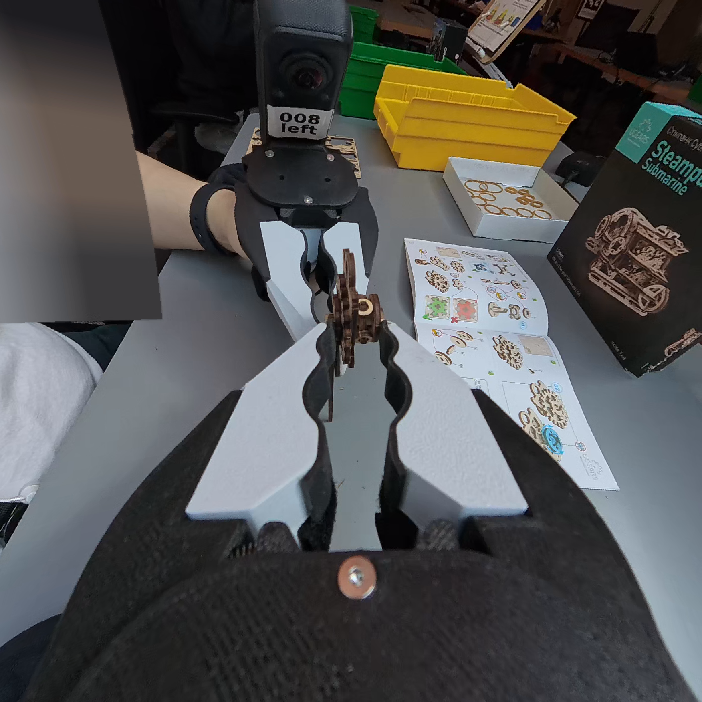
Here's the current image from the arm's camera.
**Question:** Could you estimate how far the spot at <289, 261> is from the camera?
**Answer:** 19.6 cm

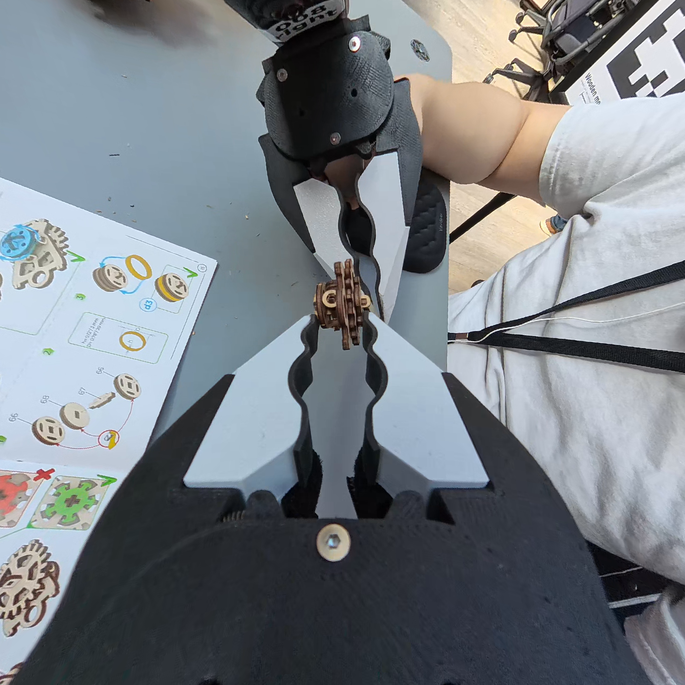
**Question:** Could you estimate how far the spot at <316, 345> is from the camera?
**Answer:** 13.0 cm

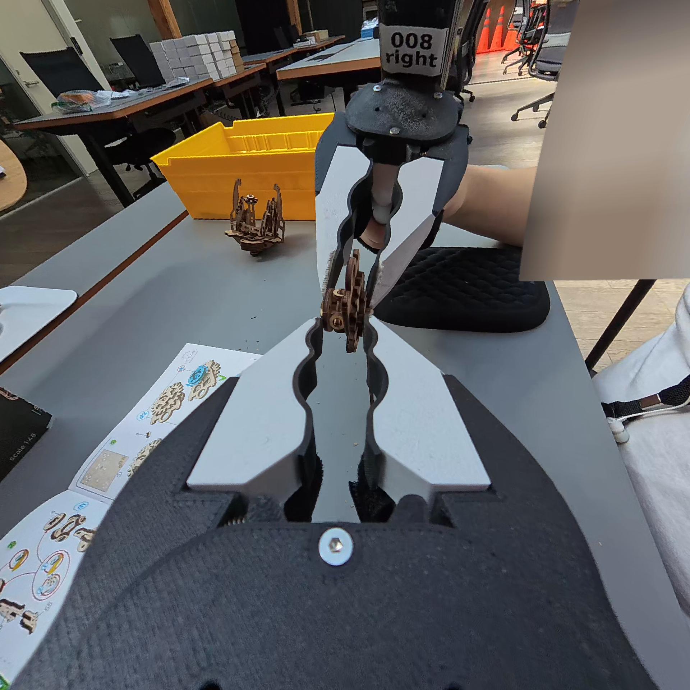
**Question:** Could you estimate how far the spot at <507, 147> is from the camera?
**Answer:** 264.8 cm

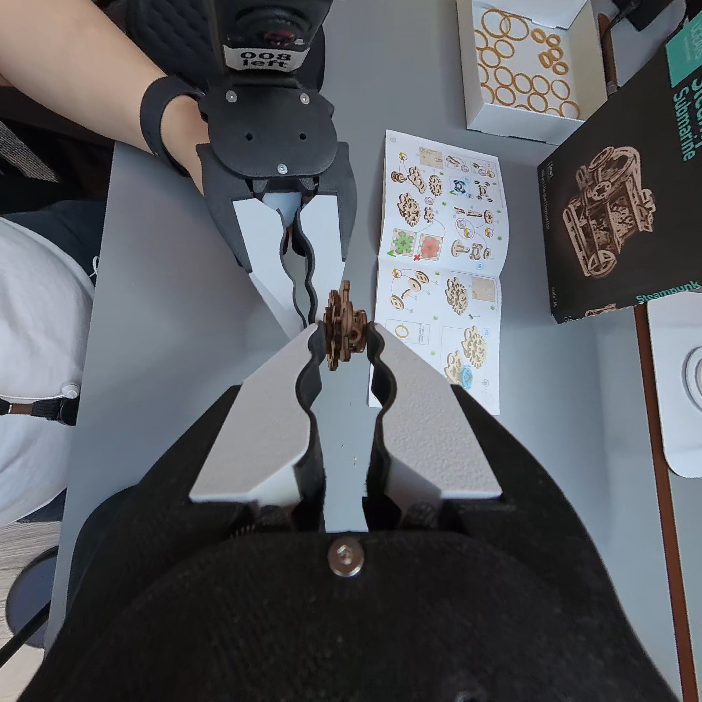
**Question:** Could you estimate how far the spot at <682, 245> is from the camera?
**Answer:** 22.3 cm

